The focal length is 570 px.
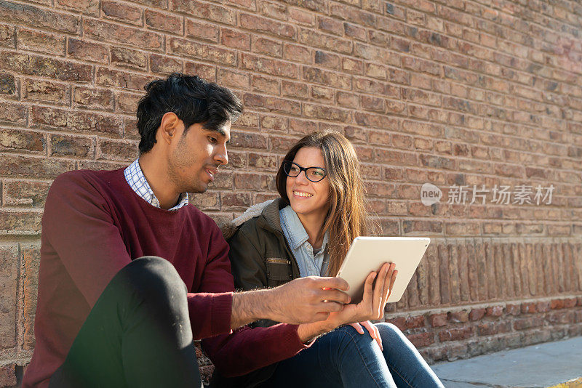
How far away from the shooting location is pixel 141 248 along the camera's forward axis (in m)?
1.99

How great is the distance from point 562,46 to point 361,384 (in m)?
4.09

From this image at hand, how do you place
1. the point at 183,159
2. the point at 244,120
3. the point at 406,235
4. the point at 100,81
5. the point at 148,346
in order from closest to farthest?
the point at 148,346
the point at 183,159
the point at 100,81
the point at 244,120
the point at 406,235

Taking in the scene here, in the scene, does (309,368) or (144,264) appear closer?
(144,264)

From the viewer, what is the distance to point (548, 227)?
459 cm

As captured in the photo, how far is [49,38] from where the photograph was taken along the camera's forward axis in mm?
2428

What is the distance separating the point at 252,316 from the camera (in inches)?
66.8

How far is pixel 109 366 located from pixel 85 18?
1702 millimetres

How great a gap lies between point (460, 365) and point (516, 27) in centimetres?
270

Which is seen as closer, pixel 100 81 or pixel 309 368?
pixel 309 368

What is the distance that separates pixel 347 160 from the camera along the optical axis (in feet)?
9.09

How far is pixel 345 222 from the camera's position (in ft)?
8.73

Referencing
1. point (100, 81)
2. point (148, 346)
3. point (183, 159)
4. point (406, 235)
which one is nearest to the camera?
point (148, 346)

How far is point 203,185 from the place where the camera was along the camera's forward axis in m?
2.16

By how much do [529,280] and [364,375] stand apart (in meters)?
2.93

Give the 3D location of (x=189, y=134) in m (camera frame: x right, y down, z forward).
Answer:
(-0.38, -0.22, 2.13)

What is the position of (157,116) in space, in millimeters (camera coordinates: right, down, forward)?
(-508, -295, 2162)

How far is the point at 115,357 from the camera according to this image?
4.71 feet

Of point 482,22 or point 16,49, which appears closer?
point 16,49

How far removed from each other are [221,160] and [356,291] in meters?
0.74

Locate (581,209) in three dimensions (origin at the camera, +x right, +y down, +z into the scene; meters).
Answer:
(2.49, 0.13, 4.87)

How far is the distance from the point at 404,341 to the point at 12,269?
1559 millimetres

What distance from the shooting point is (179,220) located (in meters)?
2.13
